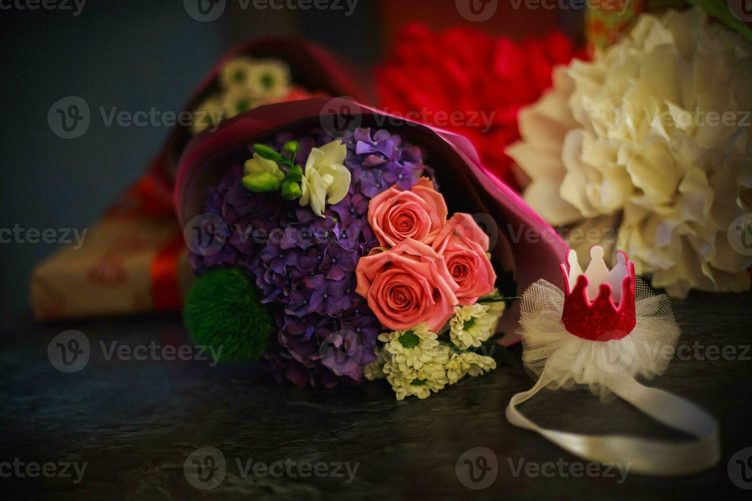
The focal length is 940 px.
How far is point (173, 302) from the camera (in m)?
0.836
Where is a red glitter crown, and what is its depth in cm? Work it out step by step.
Position in the image: (607, 299)
Edge pixels: (593, 247), (604, 340)
Size in pixels = √((604 - 593)² + (340 - 247)²) = 94 px
Physical size ≈ 5.7 cm
Distance = focal length × physical size / size in pixels = 940 × 5.7 / 94 = 57.0 cm
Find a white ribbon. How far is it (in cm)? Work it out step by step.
Position in the image: (634, 446)
Edge pixels: (506, 409), (720, 444)
Size in pixels = √((720 - 506)² + (444 - 409)²) = 217 px
Physical size ≈ 12.0 cm
Distance = focal length × physical size / size in pixels = 940 × 12.0 / 217 = 52.0 cm
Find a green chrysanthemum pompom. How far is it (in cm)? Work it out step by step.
Position in the image: (228, 315)
Edge pixels: (198, 276), (260, 357)
Size in pixels = √((260 - 198)² + (357 - 276)²) = 102 px
Physical size ≈ 6.6 cm
Distance = focal length × physical size / size in pixels = 940 × 6.6 / 102 = 60.8 cm
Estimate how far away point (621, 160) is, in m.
0.705
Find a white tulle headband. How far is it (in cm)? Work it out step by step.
Position in the image: (610, 363)
Edge pixels: (545, 280), (684, 474)
Size in pixels = √((684 - 545)² + (474 - 280)²) = 239 px
Physical size ≈ 14.7 cm
Distance = focal length × physical size / size in pixels = 940 × 14.7 / 239 = 57.8 cm
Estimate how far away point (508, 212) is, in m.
0.636
